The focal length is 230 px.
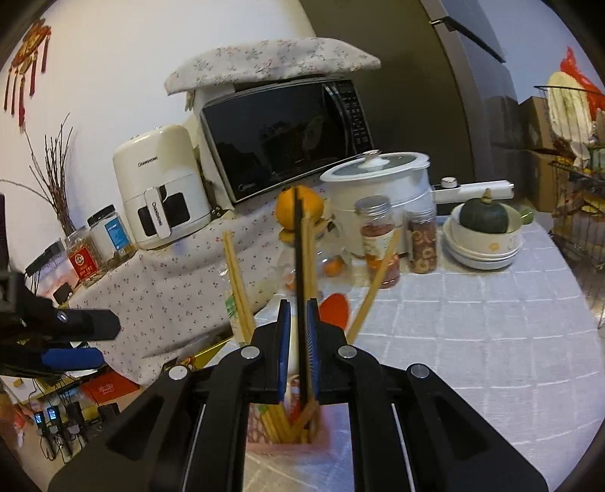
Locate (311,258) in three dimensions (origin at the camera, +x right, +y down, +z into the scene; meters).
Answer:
(0.009, 0.006, 0.158)

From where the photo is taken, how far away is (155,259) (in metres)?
0.496

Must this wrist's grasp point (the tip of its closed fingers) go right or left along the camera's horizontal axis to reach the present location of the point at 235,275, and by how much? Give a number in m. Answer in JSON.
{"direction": "left", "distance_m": 0.051}

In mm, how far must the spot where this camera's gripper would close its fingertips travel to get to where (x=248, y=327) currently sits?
63

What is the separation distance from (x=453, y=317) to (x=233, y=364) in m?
0.315

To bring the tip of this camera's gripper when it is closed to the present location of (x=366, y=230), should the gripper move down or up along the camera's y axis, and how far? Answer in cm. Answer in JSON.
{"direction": "up", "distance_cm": 6.7}

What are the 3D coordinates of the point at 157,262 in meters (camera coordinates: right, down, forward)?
(-0.347, 0.028, 0.497)

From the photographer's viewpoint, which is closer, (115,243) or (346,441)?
(346,441)

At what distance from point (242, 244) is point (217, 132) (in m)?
0.282

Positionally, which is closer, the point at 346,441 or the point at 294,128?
the point at 346,441

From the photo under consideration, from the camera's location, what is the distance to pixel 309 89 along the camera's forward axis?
502 millimetres

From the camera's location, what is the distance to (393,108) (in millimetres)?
645

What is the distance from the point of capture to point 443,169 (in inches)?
24.11

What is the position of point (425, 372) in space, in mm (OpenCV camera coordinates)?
(46, 44, 66)

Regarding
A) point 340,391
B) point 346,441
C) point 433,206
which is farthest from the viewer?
point 433,206

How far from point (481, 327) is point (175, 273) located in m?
0.633

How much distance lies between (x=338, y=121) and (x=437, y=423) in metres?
0.657

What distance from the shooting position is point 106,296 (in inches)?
17.58

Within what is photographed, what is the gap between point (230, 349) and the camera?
1.164 feet

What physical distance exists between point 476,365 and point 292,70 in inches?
26.89

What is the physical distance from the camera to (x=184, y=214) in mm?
517

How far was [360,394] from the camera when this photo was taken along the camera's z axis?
0.197 ft

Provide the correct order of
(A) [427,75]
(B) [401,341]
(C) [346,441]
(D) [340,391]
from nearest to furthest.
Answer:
(D) [340,391] < (C) [346,441] < (B) [401,341] < (A) [427,75]

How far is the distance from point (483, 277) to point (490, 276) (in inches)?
0.57

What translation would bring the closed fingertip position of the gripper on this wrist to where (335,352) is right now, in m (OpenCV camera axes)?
(0.013, 0.003, -0.047)

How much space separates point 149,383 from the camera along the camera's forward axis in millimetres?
480
